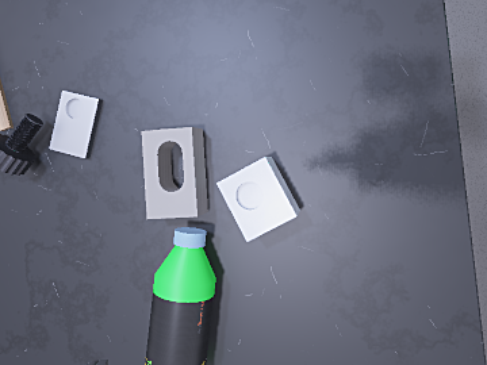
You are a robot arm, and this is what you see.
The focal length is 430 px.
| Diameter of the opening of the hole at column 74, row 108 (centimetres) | 2 cm |
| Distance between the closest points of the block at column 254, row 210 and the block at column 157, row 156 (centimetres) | 2 cm |
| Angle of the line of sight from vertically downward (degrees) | 12 deg |
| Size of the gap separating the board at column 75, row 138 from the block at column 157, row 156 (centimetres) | 7 cm |
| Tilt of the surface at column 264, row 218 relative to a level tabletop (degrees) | 0 deg |
